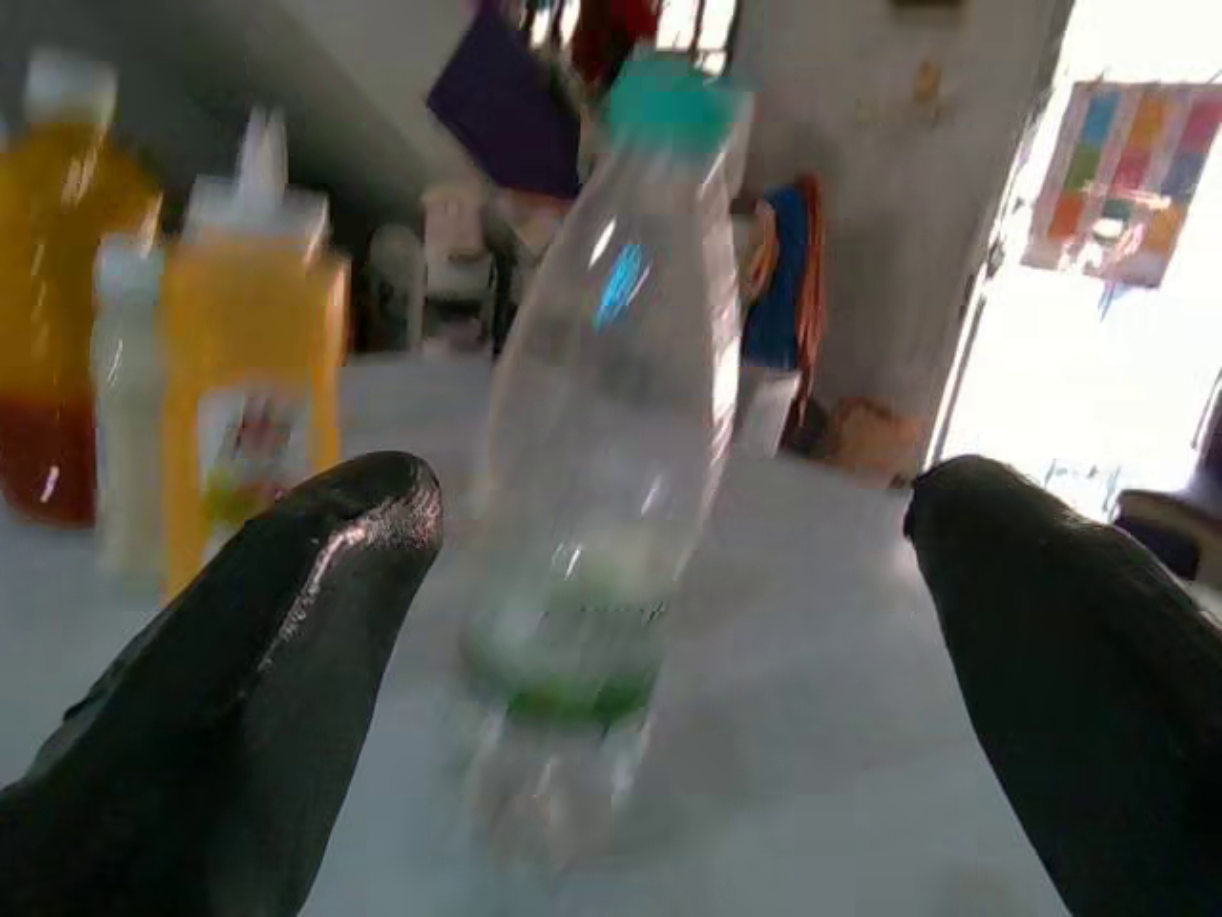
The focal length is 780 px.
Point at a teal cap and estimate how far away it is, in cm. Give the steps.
Location: (663, 104)
Opposite edges: (609, 92), (734, 119)
Apparent size = sqrt((734 - 609)^2 + (119 - 92)^2) = 128 px
Physical size ≈ 2.9 cm
Distance = focal length * physical size / apparent size = 780 * 2.9 / 128 = 17.7 cm
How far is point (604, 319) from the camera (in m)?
0.173
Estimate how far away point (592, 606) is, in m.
0.181
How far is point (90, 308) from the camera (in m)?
0.336
